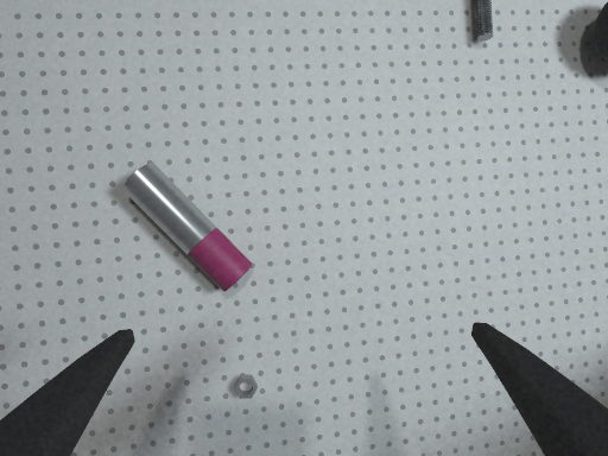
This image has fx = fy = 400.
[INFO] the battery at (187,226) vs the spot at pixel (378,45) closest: The battery at (187,226)
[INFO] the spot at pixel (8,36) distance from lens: 182 millimetres
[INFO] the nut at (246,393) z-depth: 190 millimetres
